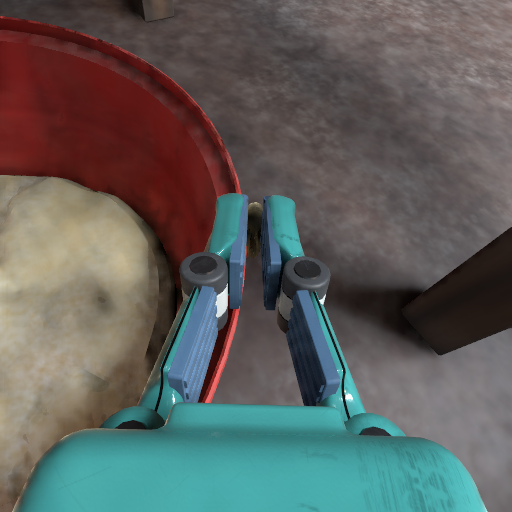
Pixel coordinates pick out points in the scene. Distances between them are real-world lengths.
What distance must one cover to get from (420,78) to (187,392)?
764 mm

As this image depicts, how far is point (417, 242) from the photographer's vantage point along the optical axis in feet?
1.46

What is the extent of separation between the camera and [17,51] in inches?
11.65

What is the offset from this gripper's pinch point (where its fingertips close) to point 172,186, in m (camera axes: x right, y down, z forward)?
(-0.077, -0.057, 0.170)

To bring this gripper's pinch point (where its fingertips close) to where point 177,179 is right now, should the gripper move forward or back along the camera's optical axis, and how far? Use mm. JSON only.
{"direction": "forward", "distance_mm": 165}

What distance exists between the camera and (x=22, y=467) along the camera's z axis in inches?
9.00

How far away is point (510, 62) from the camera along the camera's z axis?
0.71 metres

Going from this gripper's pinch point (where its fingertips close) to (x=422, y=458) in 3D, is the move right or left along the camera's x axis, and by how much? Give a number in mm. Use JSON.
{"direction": "right", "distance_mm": 27}

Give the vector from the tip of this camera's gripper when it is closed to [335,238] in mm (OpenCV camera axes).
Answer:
(106, -16, 298)

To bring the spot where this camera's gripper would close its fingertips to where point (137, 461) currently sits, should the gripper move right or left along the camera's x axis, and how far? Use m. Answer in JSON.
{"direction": "left", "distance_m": 0.017}

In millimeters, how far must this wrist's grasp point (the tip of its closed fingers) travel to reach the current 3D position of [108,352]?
196

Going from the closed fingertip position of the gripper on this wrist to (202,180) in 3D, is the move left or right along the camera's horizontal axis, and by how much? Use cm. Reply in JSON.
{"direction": "left", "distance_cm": 4.1}

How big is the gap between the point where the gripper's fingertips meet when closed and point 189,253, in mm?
171

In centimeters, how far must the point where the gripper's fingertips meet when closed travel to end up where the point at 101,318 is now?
19.9

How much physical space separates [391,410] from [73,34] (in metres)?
0.46

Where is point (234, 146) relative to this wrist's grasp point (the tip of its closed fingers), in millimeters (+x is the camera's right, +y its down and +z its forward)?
(-32, -161, 367)

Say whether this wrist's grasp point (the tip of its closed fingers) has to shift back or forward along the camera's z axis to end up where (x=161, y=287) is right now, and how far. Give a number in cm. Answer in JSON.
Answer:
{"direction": "forward", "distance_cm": 16.7}

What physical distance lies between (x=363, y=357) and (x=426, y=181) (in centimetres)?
30.5

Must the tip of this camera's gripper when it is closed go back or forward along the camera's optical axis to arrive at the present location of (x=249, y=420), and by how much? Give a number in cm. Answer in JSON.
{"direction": "back", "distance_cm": 7.7}

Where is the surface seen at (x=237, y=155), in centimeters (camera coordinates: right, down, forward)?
(-2.8, -15.2, 49.4)
